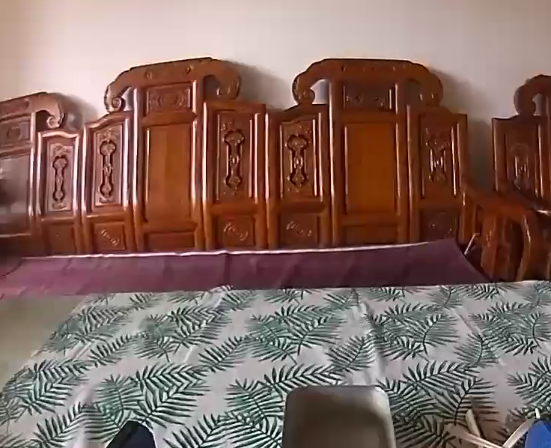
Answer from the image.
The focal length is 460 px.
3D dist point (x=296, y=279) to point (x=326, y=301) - 0.40 m
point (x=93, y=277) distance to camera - 1.40 m
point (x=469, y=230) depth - 1.47 m
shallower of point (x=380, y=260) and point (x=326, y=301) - Point (x=326, y=301)
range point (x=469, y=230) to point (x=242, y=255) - 0.77 m
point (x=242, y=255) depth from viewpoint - 1.50 m
